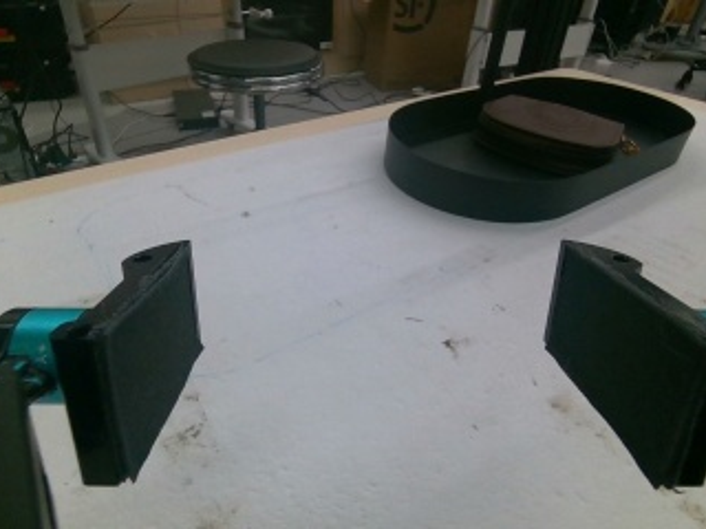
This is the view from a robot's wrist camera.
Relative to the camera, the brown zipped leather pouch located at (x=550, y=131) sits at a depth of 15 in.
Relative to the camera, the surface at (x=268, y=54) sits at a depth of 44 in.
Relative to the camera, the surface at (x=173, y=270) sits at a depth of 4 in.
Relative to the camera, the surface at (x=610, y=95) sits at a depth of 19 in.
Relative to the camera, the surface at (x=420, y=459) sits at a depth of 7 in.
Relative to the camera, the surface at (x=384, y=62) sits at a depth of 99 in.
